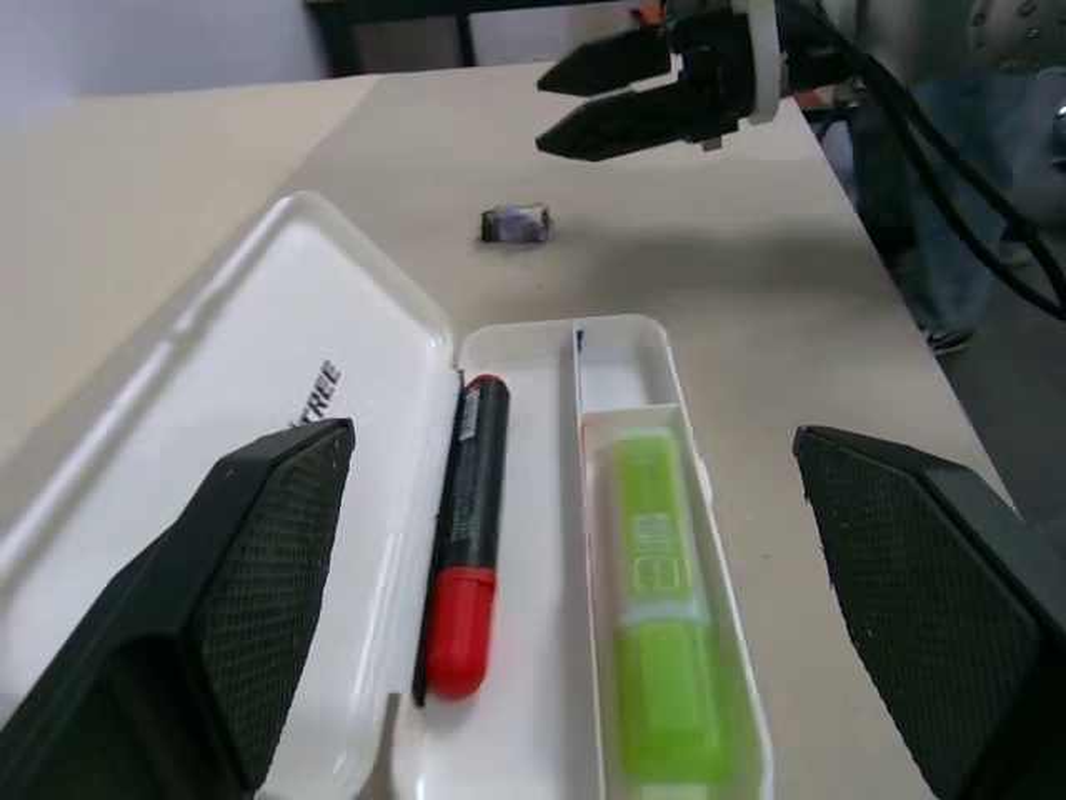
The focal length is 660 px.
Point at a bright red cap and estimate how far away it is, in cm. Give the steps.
Location: (460, 634)
Edge pixels: (452, 698), (467, 567)
Apparent size = sqrt((467 - 452)^2 + (698 - 567)^2) = 132 px
Actual size ≈ 3.4 cm
Depth = focal length * actual size / apparent size = 660 * 3.4 / 132 = 17.0 cm
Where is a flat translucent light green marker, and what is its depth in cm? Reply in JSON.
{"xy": [662, 607], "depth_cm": 17.2}
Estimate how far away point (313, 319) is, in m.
0.218
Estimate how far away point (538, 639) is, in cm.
18.4
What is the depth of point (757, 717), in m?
0.156
